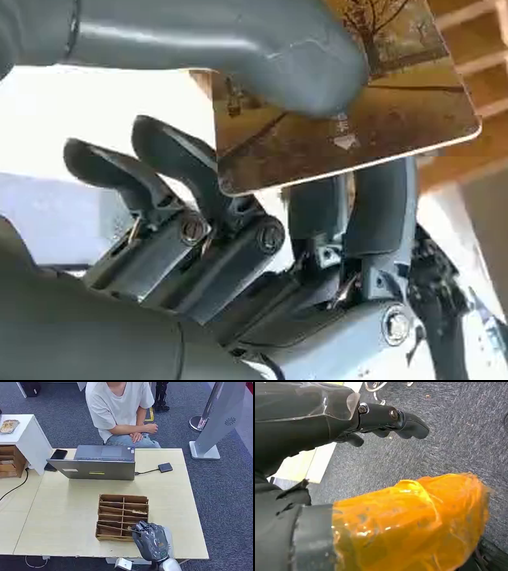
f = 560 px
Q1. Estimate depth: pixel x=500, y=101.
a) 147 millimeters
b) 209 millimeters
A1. b

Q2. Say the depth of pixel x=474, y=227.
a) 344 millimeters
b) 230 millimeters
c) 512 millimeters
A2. a

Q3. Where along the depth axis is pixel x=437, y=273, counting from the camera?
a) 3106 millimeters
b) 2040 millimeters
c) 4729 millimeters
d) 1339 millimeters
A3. b

